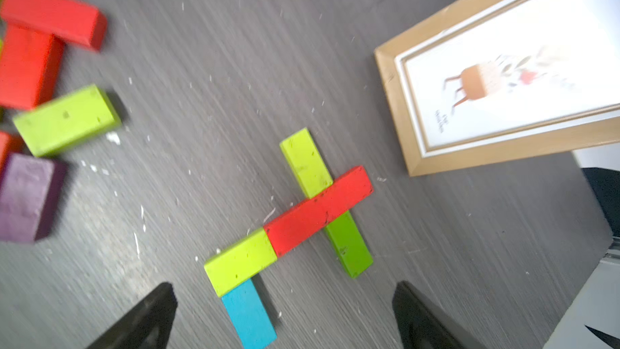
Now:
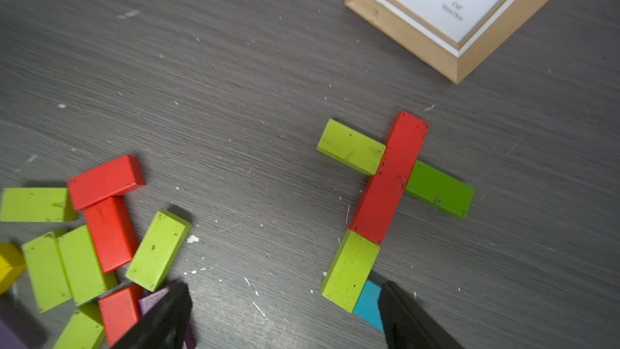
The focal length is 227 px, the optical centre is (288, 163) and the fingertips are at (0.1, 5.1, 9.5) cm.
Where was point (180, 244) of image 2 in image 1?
[97, 133]
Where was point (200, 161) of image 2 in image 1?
[169, 75]
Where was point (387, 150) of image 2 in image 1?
[332, 187]
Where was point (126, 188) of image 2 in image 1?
[75, 39]
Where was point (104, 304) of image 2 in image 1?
out of view
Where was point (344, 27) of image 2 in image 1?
[362, 69]
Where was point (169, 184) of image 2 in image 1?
[124, 71]
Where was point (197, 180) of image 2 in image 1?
[154, 88]
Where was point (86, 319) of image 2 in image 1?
out of view
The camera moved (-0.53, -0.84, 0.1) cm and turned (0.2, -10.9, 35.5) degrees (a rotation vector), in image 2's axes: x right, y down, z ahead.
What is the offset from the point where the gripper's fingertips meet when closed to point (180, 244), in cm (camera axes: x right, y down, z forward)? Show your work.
Same point in image 1: (97, 133)
Lens distortion: small, but non-square pixels can throw off triangulation
Estimated depth ≈ 21.7 cm
Right of the camera ≈ -10.3 cm
Down from the camera ≈ 7.2 cm
From the fingertips = (right, down, depth) - fingertips = (-10.3, 7.2, 21.7) - (0.1, 5.1, 9.5) = (-10.4, 2.1, 12.2) cm
If I closed now, would that point be between the fingertips? no
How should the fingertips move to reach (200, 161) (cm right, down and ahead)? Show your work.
Same point in image 1: (169, 75)
Lens distortion: small, but non-square pixels can throw off triangulation
Estimated depth ≈ 23.4 cm
Right of the camera = (x - centre x) · depth / focal length = (200 - 288) · 23.4 / 227 = -9.1 cm
Down from the camera = (y - centre y) · depth / focal length = (161 - 163) · 23.4 / 227 = -0.2 cm
From the fingertips = (right, down, depth) - fingertips = (-9.1, -0.2, 23.4) - (0.1, 5.1, 9.5) = (-9.2, -5.3, 13.9) cm
If I closed now, would that point be between the fingertips? no
